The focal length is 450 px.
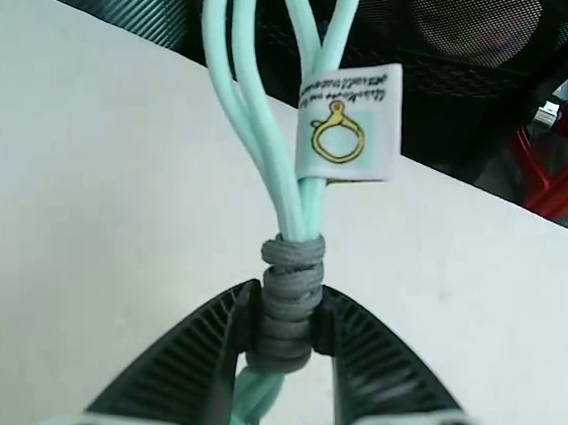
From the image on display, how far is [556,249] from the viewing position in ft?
1.288

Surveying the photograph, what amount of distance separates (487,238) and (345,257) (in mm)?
130

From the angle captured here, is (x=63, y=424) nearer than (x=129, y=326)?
Yes

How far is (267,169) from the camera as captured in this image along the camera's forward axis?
127 millimetres

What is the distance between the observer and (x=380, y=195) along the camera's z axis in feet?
1.286

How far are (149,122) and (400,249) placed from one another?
236 millimetres

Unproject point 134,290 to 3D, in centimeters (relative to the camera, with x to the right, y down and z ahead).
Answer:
(-10.7, 5.6, 33.1)

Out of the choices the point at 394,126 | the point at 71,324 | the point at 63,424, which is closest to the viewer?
the point at 63,424

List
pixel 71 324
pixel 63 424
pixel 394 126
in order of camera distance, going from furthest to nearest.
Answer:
1. pixel 71 324
2. pixel 394 126
3. pixel 63 424

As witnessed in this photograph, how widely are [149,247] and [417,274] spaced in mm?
212

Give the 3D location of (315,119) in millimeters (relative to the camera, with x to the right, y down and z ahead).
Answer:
(9, -26, 129)

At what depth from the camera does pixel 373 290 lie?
356mm

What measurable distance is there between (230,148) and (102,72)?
132 millimetres

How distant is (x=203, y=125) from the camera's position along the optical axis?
398mm

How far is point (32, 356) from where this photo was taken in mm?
304

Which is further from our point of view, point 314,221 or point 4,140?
point 4,140

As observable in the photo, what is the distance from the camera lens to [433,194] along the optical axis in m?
0.399

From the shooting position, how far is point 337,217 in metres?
0.378

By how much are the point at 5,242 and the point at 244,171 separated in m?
0.182

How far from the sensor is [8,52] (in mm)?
401

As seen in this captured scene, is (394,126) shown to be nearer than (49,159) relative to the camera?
Yes

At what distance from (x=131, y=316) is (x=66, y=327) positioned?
0.139 feet

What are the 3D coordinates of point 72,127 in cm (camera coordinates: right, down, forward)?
(-17.2, -6.9, 38.0)
